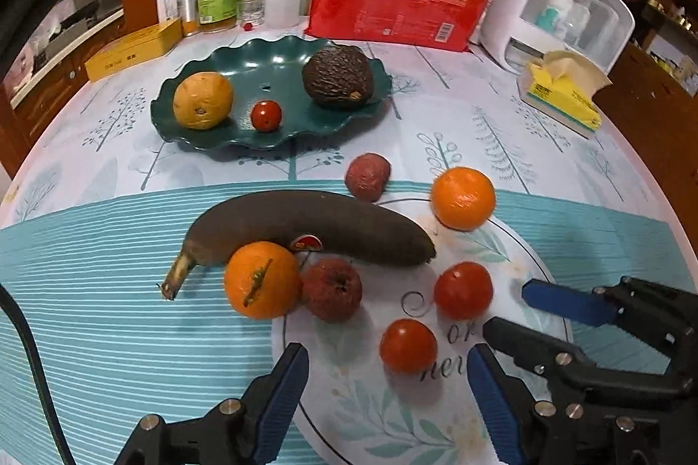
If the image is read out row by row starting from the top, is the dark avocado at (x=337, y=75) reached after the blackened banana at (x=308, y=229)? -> No.
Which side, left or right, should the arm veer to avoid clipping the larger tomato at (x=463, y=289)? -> Left.
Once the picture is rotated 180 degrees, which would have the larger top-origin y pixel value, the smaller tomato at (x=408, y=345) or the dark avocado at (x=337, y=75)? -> The dark avocado.
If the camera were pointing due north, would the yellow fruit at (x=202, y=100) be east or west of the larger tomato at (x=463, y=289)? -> West.
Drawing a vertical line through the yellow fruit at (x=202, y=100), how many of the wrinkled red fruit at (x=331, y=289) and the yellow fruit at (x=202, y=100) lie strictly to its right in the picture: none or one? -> One.
